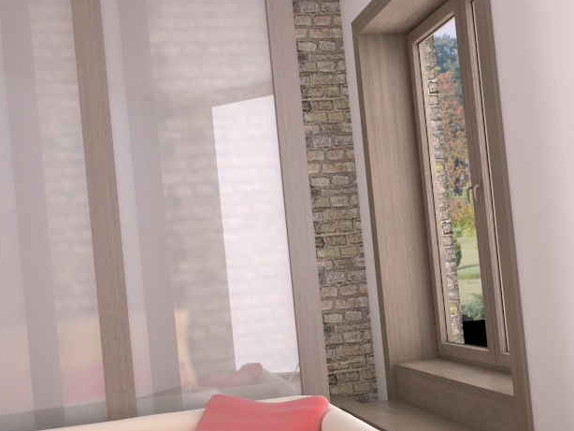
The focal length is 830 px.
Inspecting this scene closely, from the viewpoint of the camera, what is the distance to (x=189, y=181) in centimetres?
304

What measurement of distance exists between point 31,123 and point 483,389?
2.60 m

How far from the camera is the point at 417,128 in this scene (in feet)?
18.8

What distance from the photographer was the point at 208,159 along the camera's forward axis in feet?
10.0

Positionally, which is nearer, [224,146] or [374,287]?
[224,146]

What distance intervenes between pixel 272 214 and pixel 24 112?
94cm

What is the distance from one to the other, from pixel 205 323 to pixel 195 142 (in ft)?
2.16

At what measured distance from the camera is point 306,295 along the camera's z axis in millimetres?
3075

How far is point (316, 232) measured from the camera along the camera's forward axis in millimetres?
6034

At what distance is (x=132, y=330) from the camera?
295 cm

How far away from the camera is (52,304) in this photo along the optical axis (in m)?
2.95

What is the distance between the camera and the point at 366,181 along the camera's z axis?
5800 millimetres

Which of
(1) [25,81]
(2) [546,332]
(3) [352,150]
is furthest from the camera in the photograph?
(3) [352,150]

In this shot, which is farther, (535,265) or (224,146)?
(535,265)

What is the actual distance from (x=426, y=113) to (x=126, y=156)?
9.98 ft

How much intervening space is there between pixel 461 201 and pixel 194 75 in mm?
2549

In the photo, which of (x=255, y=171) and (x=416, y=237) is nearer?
(x=255, y=171)

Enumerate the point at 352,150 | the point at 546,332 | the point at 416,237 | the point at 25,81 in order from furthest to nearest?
1. the point at 352,150
2. the point at 416,237
3. the point at 546,332
4. the point at 25,81

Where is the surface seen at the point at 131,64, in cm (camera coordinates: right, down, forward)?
(-56, -54, 303)

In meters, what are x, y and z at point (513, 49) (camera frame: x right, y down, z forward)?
(1.01, -0.74, 3.68)

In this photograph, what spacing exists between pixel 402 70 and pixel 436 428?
100 inches

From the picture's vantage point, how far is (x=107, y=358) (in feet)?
9.55

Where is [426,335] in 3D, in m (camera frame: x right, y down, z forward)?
(0.97, 0.83, 5.68)
